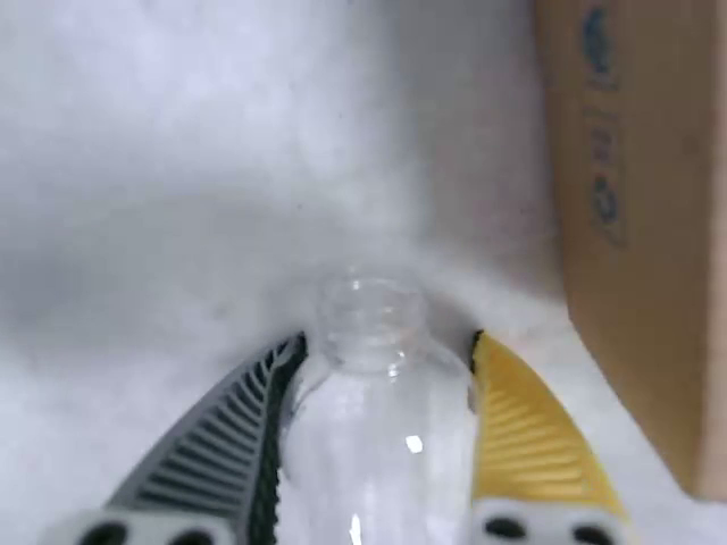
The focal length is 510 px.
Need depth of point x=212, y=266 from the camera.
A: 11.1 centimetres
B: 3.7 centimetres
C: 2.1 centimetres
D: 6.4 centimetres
A
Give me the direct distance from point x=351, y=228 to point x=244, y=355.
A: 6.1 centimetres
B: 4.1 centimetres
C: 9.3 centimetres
B
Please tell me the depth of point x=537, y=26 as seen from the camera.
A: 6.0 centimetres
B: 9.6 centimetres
B
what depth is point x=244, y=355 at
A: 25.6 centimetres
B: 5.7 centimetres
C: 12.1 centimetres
C
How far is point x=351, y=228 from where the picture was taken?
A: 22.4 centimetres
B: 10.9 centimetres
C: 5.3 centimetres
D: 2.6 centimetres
B
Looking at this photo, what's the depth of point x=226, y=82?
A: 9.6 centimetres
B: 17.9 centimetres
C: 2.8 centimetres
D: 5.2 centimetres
A
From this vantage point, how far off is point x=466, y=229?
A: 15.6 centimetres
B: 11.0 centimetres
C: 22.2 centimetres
B
